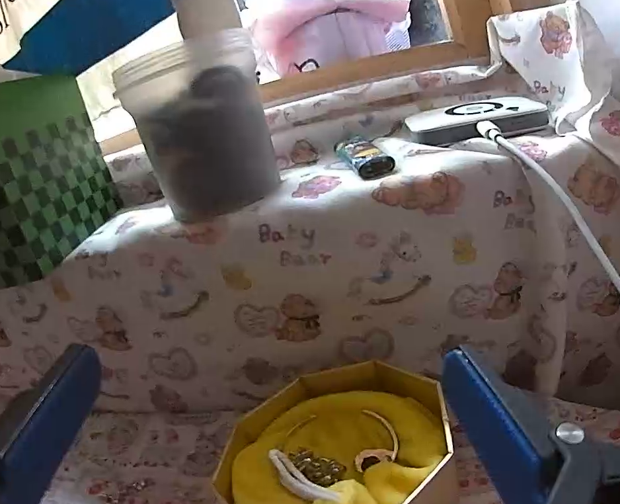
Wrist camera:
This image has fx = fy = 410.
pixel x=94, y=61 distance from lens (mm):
260
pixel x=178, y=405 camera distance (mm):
286
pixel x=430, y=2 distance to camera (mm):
323
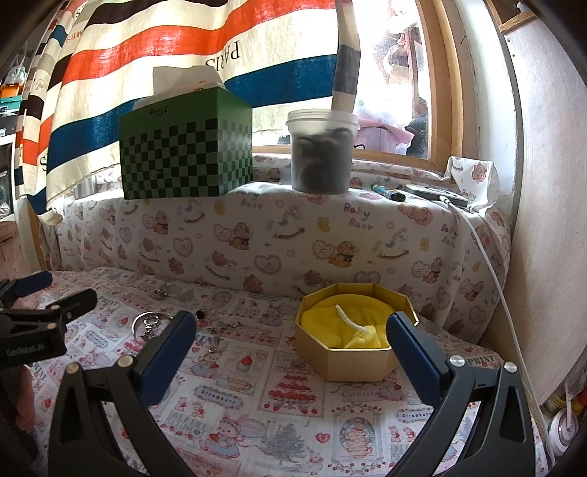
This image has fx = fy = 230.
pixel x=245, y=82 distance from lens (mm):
280
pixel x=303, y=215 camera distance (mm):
263
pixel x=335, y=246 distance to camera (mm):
272
